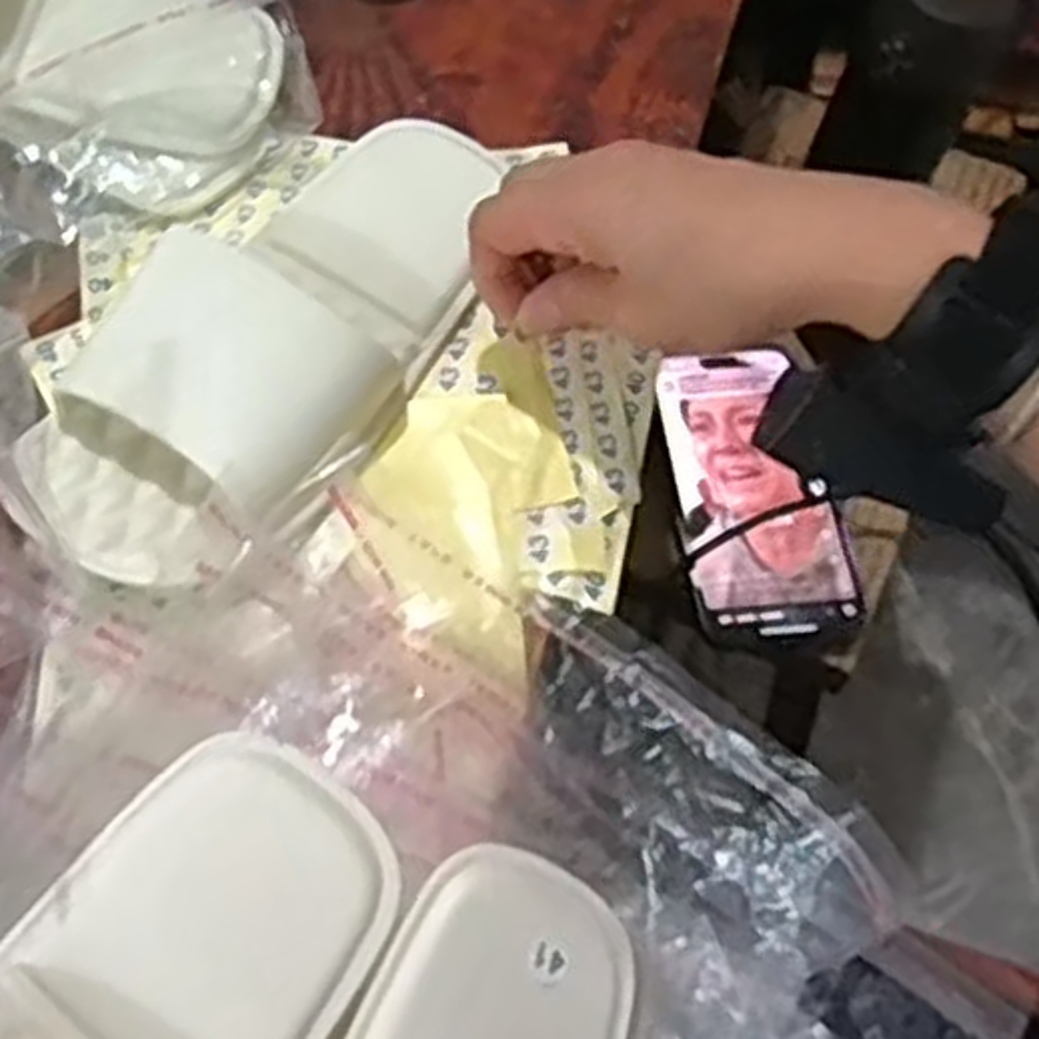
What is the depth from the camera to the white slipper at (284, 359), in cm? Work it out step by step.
Opposite edges: (442, 125), (84, 574)
True span across the line of sight ~ 20.6 cm
Apparent span = sqrt((442 - 84)**2 + (574 - 125)**2) = 574 px
Focal length ~ 1330 px
Depth = focal length * true span / apparent span = 1330 * 20.6 / 574 = 47.7 cm
